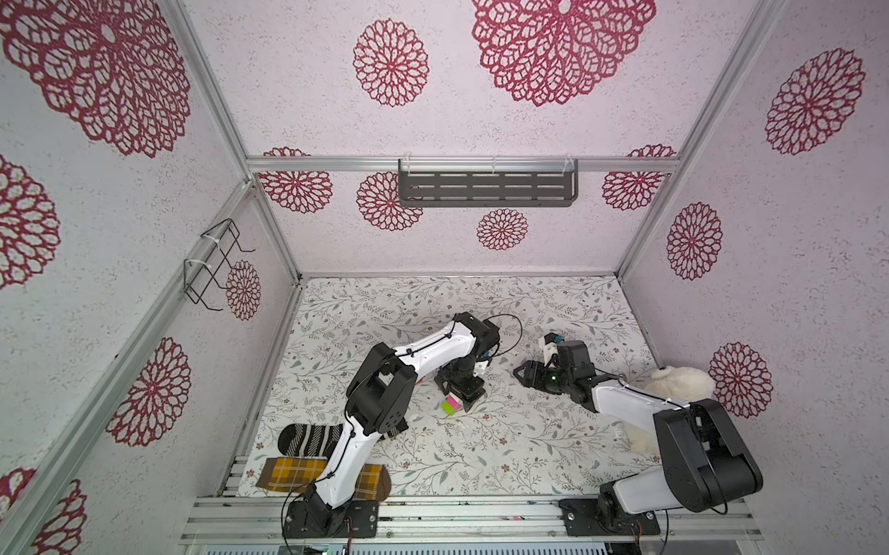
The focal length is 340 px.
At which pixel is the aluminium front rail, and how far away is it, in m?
(251, 521), 0.768 m
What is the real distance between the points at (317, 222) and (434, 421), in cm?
71.8
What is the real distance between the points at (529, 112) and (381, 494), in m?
0.985
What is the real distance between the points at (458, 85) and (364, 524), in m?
1.022
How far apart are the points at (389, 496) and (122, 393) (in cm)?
54.6
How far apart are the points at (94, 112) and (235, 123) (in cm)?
36.1
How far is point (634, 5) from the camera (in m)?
0.708
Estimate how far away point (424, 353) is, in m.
0.600
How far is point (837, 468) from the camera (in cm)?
59.9
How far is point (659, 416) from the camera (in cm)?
47.8
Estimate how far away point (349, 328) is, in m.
1.095
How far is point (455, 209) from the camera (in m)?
1.092
